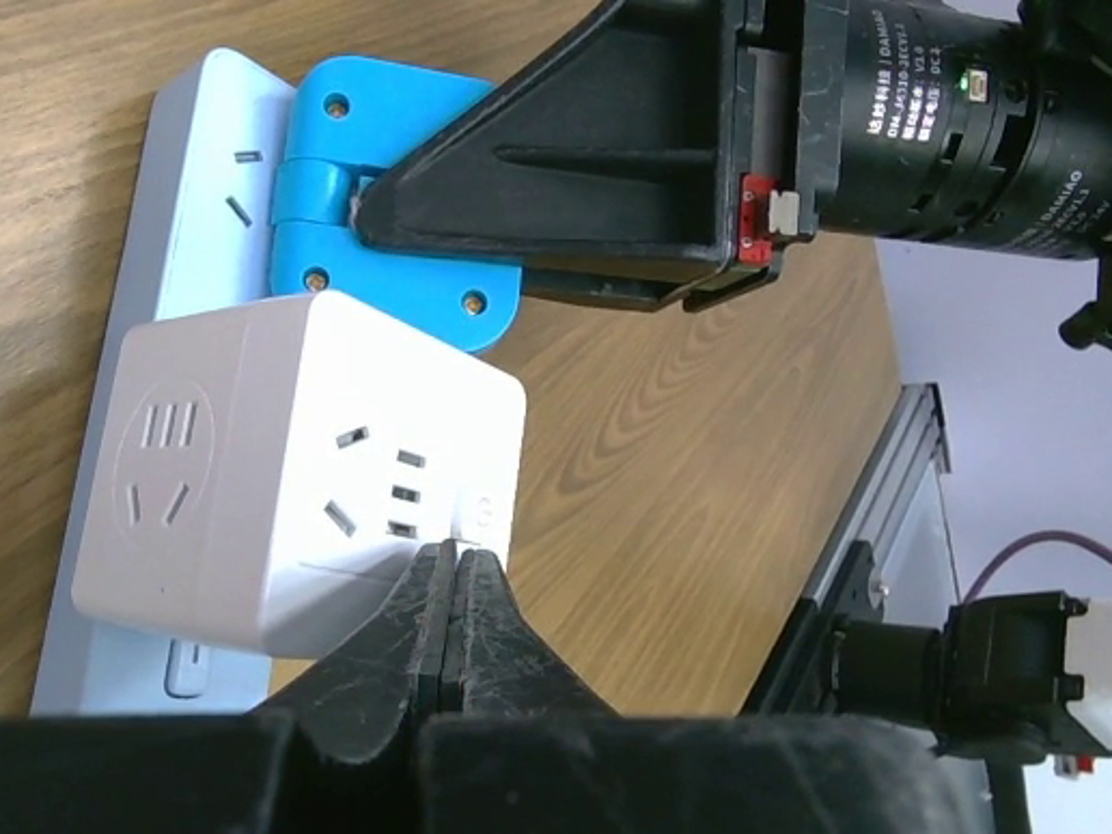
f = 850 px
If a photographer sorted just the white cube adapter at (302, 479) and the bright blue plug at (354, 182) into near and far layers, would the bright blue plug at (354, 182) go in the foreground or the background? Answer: The background.
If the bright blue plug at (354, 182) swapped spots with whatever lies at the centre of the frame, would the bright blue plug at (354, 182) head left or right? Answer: Right.
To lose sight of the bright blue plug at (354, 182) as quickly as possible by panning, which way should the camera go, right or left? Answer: Right.
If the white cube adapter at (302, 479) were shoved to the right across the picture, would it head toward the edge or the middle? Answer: The middle.
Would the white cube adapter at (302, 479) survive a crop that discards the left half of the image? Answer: No.
